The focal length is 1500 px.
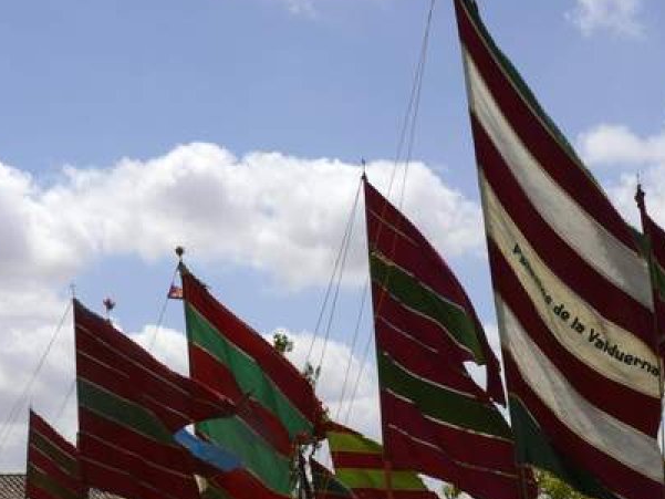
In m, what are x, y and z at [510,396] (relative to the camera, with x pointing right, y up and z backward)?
(1.53, -1.26, -12.91)

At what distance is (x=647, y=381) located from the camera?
1242 cm

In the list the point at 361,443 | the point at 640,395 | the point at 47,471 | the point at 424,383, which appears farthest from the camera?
the point at 47,471

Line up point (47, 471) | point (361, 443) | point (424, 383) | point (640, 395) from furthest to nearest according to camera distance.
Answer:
point (47, 471), point (361, 443), point (424, 383), point (640, 395)

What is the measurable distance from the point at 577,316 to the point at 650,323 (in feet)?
1.98

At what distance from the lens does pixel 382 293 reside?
58.5ft

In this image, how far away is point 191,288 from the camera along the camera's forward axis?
28.3m

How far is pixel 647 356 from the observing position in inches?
489

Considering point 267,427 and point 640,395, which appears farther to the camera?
point 267,427

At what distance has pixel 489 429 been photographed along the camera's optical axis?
16.8 m

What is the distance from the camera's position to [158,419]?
28.3 m

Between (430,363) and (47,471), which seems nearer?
(430,363)

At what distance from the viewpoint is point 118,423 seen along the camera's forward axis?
2855 cm

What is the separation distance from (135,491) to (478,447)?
1314 centimetres

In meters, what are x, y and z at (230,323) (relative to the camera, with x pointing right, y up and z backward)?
(-1.88, -1.37, -27.59)

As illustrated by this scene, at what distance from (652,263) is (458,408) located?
306 cm

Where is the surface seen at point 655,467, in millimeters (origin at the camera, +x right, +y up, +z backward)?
(2625, -1774, -12286)

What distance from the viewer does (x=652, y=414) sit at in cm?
1236

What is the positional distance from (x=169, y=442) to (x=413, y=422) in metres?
12.2

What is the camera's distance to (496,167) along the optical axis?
1317 centimetres

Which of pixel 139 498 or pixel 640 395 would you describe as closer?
pixel 640 395

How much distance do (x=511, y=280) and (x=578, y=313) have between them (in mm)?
683

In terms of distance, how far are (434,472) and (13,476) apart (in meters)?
51.4
